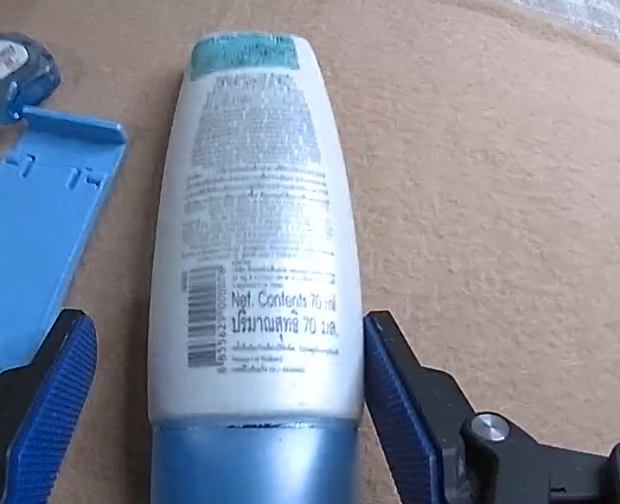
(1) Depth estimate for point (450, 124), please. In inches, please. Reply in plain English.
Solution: Along the camera's viewing axis, point (450, 124) is 6.5in out.
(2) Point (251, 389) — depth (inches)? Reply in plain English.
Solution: Point (251, 389) has a depth from the camera of 3.9in.
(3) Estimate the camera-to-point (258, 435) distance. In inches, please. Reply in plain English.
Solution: Along the camera's viewing axis, point (258, 435) is 3.8in out.
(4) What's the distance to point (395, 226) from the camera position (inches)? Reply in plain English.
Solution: In this image, the depth of point (395, 226) is roughly 5.8in.
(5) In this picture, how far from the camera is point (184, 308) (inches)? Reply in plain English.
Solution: Point (184, 308) lies at roughly 4.2in from the camera.
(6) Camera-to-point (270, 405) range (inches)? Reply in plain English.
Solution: Seen from the camera, point (270, 405) lies at a depth of 3.8in.
